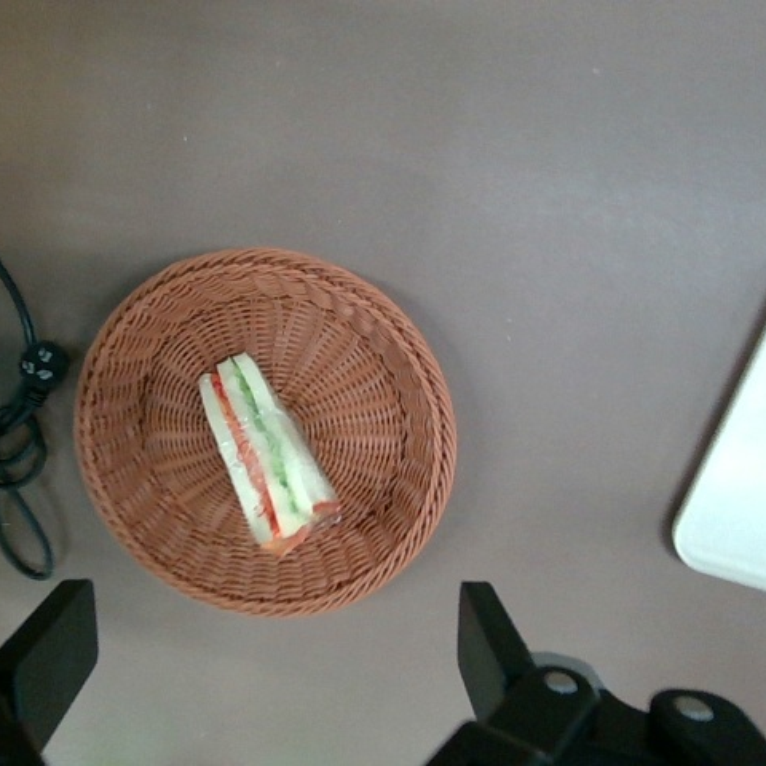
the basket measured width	29.2 centimeters
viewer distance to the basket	48.2 centimeters
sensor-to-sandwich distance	42.8 centimeters
